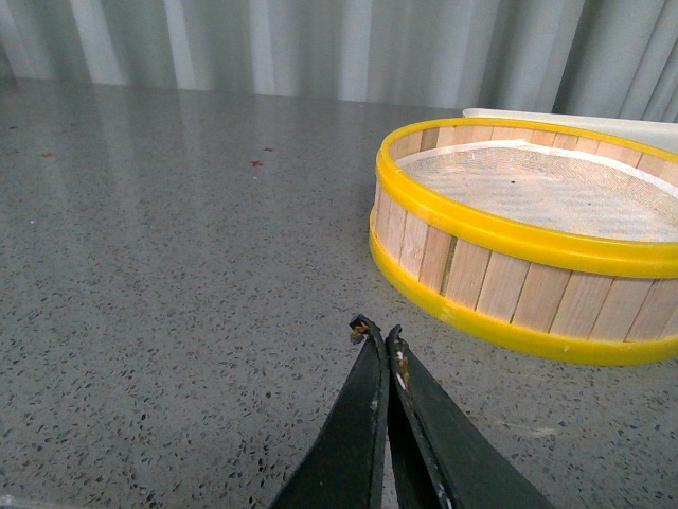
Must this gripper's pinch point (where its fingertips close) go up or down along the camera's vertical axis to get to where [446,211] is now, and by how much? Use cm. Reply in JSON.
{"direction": "up", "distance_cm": 4.5}

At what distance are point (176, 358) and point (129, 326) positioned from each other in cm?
3.8

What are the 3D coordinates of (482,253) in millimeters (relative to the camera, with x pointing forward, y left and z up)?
(200, -68, 3)

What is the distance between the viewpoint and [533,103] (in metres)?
0.692

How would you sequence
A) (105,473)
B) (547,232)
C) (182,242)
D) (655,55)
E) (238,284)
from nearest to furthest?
(105,473), (547,232), (238,284), (182,242), (655,55)

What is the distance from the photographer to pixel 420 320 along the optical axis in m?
0.231

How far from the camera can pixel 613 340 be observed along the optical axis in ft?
0.658

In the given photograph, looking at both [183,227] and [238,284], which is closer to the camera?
[238,284]

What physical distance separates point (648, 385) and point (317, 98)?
663mm

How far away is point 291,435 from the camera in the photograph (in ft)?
0.547

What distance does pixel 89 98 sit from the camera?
657 mm

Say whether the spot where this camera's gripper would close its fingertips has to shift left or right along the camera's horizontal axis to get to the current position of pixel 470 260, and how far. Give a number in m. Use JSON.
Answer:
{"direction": "right", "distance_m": 0.055}

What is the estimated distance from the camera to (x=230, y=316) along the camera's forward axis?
226 mm

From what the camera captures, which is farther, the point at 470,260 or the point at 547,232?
the point at 470,260

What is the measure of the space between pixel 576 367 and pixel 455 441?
173mm

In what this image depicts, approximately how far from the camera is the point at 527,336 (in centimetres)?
20.7

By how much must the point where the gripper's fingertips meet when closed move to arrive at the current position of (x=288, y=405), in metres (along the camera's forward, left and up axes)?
(0.077, 0.030, -0.040)

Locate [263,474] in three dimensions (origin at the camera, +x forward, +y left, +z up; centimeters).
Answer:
(15.3, 2.7, -7.8)

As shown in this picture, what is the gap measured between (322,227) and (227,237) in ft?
0.230

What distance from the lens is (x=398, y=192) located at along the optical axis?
230 mm

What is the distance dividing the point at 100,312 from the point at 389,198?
6.67 inches

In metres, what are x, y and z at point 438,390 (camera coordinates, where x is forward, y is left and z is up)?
(0.079, -0.019, -0.024)

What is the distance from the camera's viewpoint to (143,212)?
0.325m

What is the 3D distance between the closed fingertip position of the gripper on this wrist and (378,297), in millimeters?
146

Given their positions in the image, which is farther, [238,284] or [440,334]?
[238,284]

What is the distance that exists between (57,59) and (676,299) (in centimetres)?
93.2

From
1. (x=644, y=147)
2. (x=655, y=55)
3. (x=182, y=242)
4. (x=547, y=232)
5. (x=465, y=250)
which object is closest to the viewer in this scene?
(x=547, y=232)
